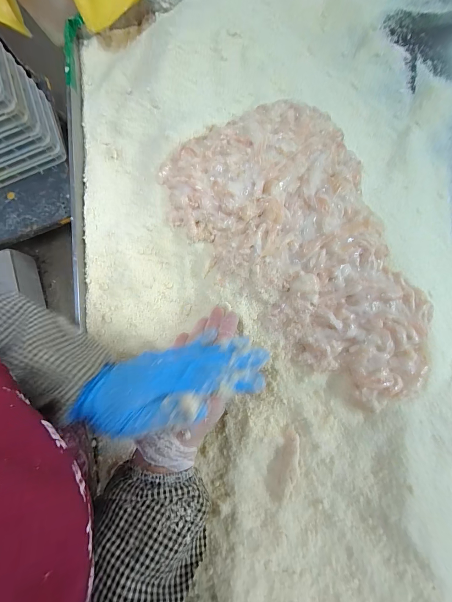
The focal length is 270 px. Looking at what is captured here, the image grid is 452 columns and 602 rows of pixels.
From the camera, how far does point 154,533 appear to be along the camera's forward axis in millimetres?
225

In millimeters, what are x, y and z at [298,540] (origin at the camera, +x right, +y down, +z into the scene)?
(88, 288, 326)

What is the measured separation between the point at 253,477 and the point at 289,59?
0.70 m

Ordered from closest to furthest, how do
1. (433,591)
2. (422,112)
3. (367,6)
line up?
1. (433,591)
2. (422,112)
3. (367,6)

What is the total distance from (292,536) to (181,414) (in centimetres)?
23.9

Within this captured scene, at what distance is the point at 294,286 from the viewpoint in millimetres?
368

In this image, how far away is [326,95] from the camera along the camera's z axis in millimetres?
507

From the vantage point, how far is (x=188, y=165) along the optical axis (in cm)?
40.2

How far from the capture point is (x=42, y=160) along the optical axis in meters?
1.25

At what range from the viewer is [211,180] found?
397mm

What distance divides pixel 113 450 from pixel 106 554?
15.4 cm

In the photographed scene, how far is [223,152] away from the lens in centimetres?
39.4

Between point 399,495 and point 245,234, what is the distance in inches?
14.89

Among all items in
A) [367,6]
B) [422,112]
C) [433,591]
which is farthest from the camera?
[367,6]

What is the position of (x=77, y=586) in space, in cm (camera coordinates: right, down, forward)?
(-9.4, 18.0, 17.1)

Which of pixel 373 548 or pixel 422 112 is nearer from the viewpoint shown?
pixel 373 548

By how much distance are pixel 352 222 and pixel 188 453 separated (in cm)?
35.2

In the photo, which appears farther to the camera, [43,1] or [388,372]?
[43,1]

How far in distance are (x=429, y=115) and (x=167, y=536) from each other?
714mm

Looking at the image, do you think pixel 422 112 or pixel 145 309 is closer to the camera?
pixel 145 309

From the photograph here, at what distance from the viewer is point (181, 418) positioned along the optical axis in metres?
0.23

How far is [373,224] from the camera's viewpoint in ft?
1.23

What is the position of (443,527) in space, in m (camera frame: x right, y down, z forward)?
(0.257, 0.268, 0.321)
